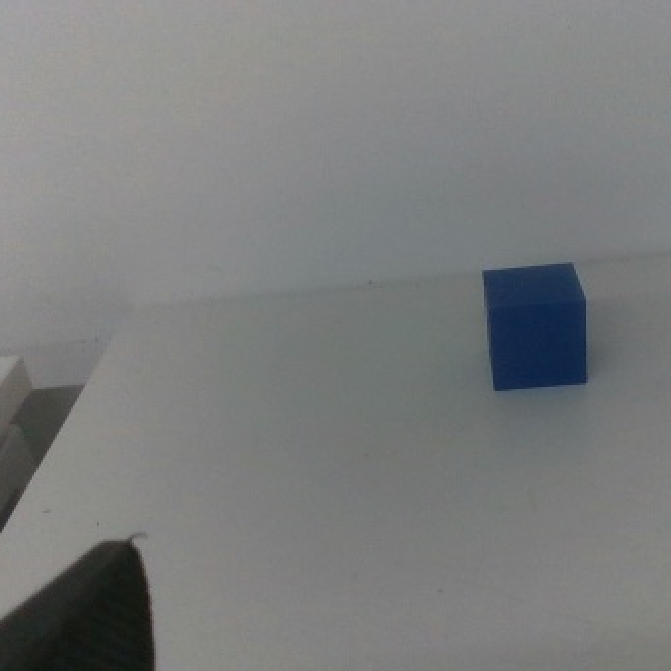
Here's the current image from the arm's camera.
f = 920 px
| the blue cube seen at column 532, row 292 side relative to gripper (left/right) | right |
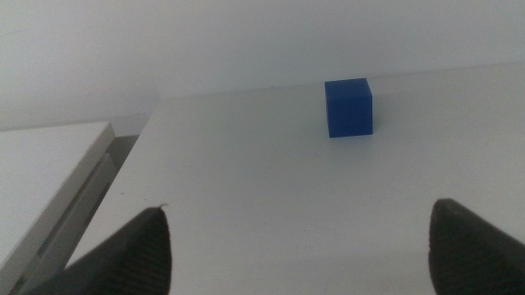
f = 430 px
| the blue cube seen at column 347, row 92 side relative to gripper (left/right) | right |
